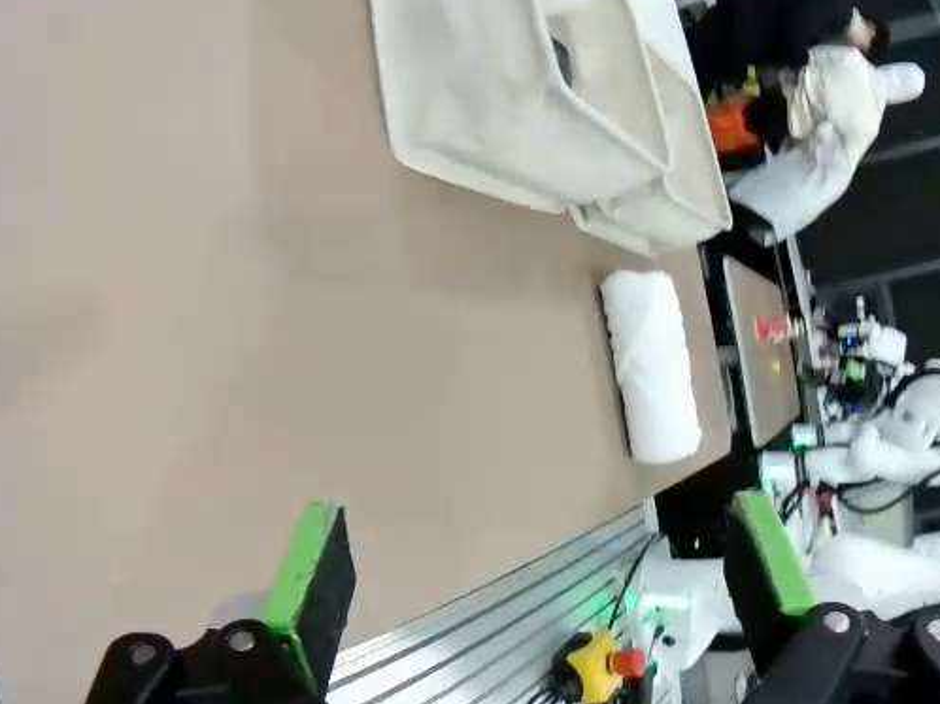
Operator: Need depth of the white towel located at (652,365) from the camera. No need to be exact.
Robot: I'd say 0.73 meters.
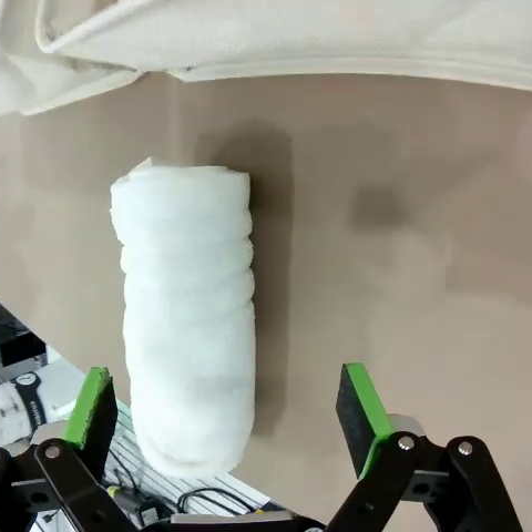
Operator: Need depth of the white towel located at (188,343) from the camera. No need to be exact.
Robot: I'd say 0.22 meters.
